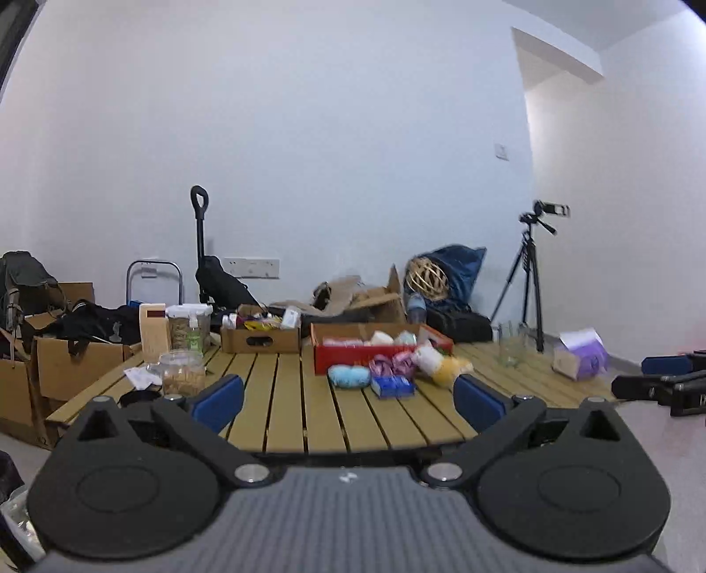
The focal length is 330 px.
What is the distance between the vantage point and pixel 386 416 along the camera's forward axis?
0.53 meters

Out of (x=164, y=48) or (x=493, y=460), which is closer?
(x=493, y=460)

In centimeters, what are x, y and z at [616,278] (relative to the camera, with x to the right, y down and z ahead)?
(196.4, -13.1, 183.5)

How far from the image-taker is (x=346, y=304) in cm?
108.4

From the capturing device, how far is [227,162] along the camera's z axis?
133.9 centimetres

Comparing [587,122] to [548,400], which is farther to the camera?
[587,122]

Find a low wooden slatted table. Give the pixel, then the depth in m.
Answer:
[283,410], 0.535 m

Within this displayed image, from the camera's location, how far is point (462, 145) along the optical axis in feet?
4.96

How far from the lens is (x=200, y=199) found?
1.23 m

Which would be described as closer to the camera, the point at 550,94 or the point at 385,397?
the point at 385,397

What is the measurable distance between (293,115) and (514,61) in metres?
1.47

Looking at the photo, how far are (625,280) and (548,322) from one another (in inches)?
36.16

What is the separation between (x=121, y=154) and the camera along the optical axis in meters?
1.22

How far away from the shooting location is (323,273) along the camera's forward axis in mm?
1475

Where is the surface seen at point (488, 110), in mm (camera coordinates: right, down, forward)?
(777, -1038, 1516)

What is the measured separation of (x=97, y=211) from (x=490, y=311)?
6.868 ft

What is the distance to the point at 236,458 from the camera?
6.4 centimetres

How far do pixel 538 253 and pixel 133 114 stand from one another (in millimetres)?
3217
